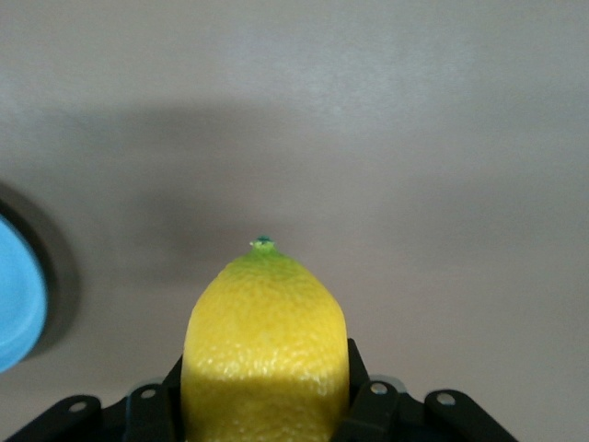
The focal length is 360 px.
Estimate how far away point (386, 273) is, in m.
0.35
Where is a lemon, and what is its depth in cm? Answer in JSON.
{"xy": [267, 377], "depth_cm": 9.9}
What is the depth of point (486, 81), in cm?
29.6
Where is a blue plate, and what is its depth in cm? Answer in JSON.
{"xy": [23, 289], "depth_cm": 31.6}
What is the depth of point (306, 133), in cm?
30.1
